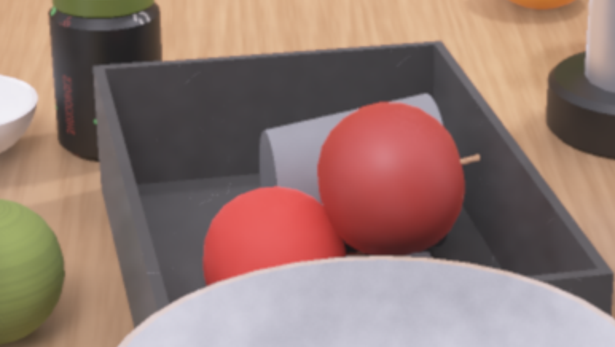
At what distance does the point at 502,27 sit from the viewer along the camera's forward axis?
1.325 m

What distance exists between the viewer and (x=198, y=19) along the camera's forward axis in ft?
4.406

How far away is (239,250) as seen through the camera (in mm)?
869

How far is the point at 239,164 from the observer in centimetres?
109.0

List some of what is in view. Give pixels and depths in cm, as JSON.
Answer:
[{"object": "jar", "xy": [93, 35], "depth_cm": 107.9}]

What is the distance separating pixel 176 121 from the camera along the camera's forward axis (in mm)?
1071

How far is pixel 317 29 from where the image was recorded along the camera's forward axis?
132.4cm
